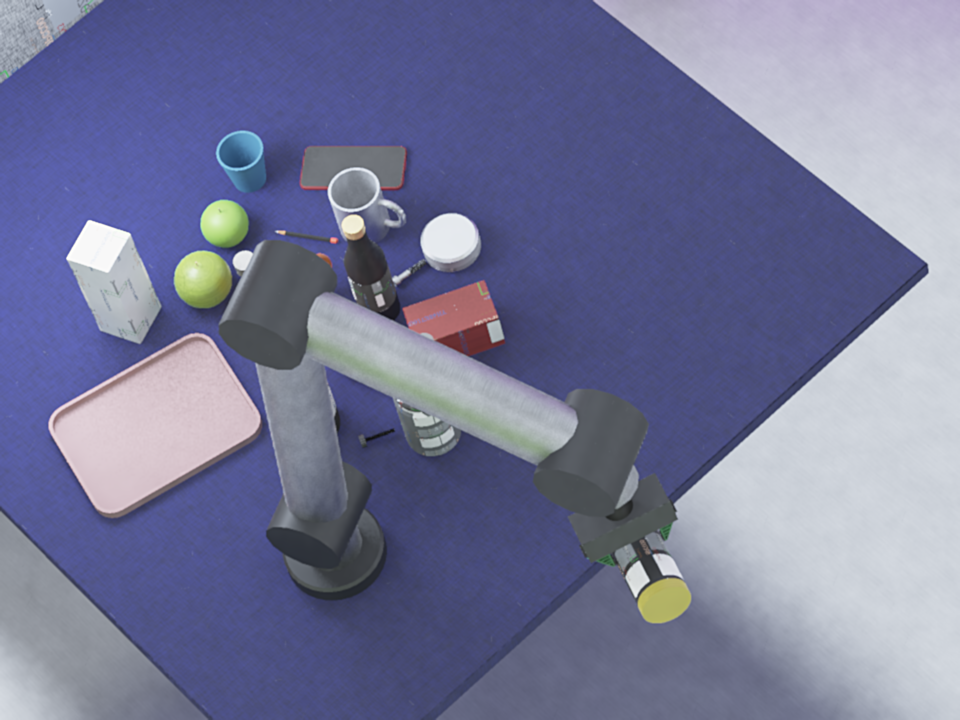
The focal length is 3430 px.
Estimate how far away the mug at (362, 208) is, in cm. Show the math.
Physical span ≈ 11.6 cm
Opposite edges: (339, 173), (382, 238)
Span in pixels = sqrt((382 - 339)^2 + (238 - 173)^2) = 78 px
Distance from the camera = focal length * physical span / span in pixels = 3430 * 11.6 / 78 = 510.1 cm
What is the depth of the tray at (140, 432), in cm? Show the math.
Physical span ≈ 27.0 cm
Opposite edges: (74, 471), (236, 378)
Span in pixels = sqrt((236 - 74)^2 + (471 - 378)^2) = 187 px
Distance from the camera = focal length * physical span / span in pixels = 3430 * 27.0 / 187 = 495.2 cm
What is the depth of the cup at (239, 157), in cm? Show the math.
Physical span ≈ 8.8 cm
Opposite edges: (237, 132), (244, 191)
Span in pixels = sqrt((244 - 237)^2 + (191 - 132)^2) = 59 px
Distance from the camera = focal length * physical span / span in pixels = 3430 * 8.8 / 59 = 511.6 cm
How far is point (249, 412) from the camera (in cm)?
495.5
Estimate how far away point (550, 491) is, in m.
4.24
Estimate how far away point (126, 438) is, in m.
4.96
